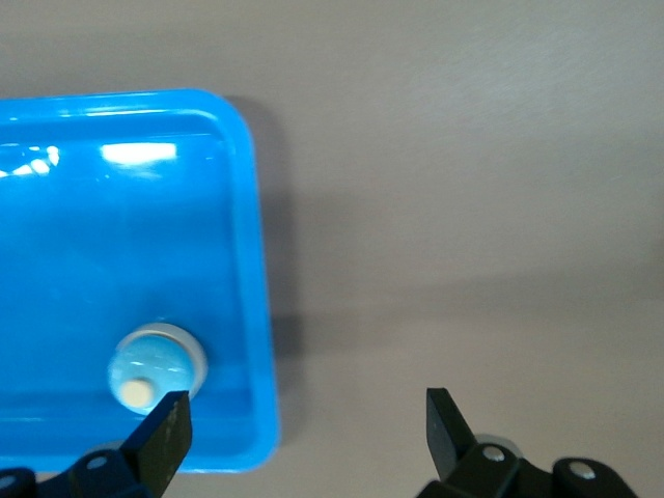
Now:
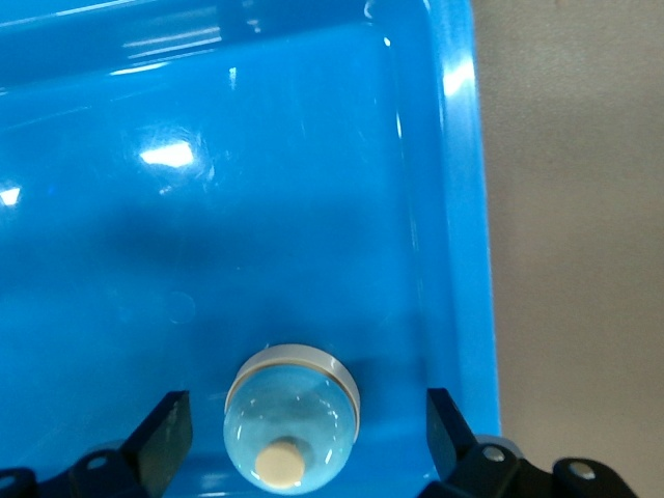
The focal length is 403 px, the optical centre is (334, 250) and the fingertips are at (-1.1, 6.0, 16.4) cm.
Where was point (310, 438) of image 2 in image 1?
[157, 379]
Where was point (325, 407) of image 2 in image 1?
[171, 361]
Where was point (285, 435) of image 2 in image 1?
[142, 376]
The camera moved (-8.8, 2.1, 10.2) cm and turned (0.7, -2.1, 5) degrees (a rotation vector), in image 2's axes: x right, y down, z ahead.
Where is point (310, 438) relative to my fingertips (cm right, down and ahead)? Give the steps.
In image 1: (157, 379)
Lens distortion: small
With the camera's turn undone = (157, 379) rotated by (-0.7, 2.1, -5) degrees = (186, 397)
Shift in x = 186 - 310 = -124 px
Pixels from centre = 186 - 334 = -148 px
Depth = (focal length * move right - pixels from centre * move ahead) / shift = (403 * (-8.8) - (-148) * 10.2) / (-124) = (-3546.4 - (-1509.6)) / (-124) = -2036.8 / (-124) = 16.4 cm
Right of the camera = (x - centre x) * depth / focal length = (310 - 334) * 16.4 / 403 = -1.0 cm
Down from the camera = (y - centre y) * depth / focal length = (438 - 250) * 16.4 / 403 = 7.7 cm
Offset = (right, down, depth) - fingertips = (-1.0, 7.7, 16.4) - (-1.1, 6.0, 16.4) = (0.1, 1.7, 0.0) cm
Between the fingers? maybe
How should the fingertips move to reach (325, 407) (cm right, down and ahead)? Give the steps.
In image 1: (171, 361)
Lens distortion: small
With the camera's turn undone = (171, 361) rotated by (-0.7, 2.1, -5) degrees = (198, 378)
Shift in x = 198 - 325 = -127 px
Pixels from centre = 198 - 334 = -136 px
Depth = (focal length * move right - pixels from centre * move ahead) / shift = (403 * (-8.8) - (-136) * 10.2) / (-127) = (-3546.4 - (-1387.2)) / (-127) = -2159.2 / (-127) = 17.0 cm
Right of the camera = (x - centre x) * depth / focal length = (325 - 334) * 17.0 / 403 = -0.4 cm
Down from the camera = (y - centre y) * depth / focal length = (407 - 250) * 17.0 / 403 = 6.6 cm
Offset = (right, down, depth) - fingertips = (-0.4, 6.6, 17.0) - (-1.1, 6.0, 16.4) = (0.7, 0.6, 0.6) cm
Between the fingers? maybe
